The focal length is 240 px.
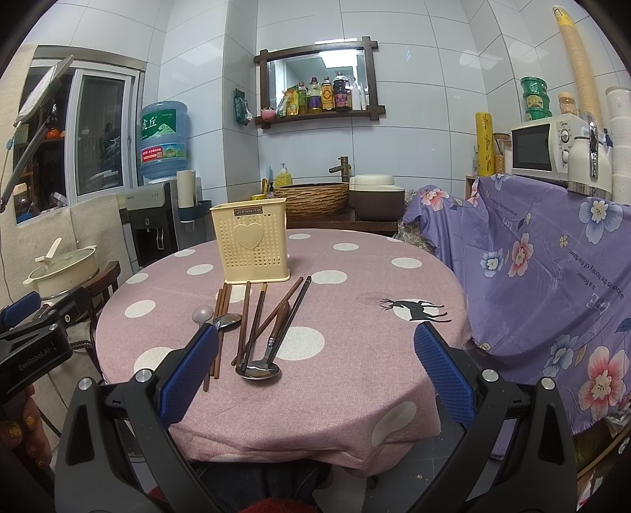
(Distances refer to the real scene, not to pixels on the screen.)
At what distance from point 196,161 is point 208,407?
1.225m

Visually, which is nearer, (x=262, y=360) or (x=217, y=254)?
(x=262, y=360)

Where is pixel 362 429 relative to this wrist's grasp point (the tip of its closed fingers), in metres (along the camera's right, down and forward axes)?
(0.042, 0.124, 0.049)

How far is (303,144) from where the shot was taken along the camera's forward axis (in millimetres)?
1350

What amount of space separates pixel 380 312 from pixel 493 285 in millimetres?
717

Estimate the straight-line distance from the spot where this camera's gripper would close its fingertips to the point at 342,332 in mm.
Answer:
195

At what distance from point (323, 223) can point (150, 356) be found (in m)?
0.839

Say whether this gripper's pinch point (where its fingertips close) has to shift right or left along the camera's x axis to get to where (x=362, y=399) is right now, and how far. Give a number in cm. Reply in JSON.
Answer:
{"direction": "right", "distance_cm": 4.4}

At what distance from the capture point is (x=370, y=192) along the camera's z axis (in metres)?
0.898

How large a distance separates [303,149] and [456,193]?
96.6 cm

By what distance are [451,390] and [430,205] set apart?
3.076 ft

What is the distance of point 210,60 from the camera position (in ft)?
2.915

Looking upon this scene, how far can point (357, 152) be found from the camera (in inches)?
51.51

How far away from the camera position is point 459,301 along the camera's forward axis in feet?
1.145

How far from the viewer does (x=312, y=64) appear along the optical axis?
1.166 m

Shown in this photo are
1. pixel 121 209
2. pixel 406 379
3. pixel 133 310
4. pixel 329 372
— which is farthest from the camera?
pixel 121 209

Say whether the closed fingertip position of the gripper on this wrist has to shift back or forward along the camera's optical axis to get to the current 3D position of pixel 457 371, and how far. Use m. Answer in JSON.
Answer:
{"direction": "back", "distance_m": 0.062}

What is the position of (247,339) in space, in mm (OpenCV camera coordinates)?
(-92, 112, 301)

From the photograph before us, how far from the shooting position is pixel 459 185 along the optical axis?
1.235 metres

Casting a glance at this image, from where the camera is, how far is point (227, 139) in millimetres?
1069

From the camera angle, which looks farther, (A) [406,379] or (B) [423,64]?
(B) [423,64]

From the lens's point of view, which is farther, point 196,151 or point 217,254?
point 196,151

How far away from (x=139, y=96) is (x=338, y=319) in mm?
1535

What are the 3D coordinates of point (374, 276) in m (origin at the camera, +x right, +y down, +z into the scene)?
(0.117, 0.042, 0.469)

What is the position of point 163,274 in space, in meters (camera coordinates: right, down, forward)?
(-0.390, 0.049, 0.532)

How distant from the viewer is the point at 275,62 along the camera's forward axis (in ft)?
3.916

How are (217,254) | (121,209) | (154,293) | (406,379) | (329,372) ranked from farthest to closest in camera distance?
(121,209) > (217,254) > (154,293) > (329,372) > (406,379)
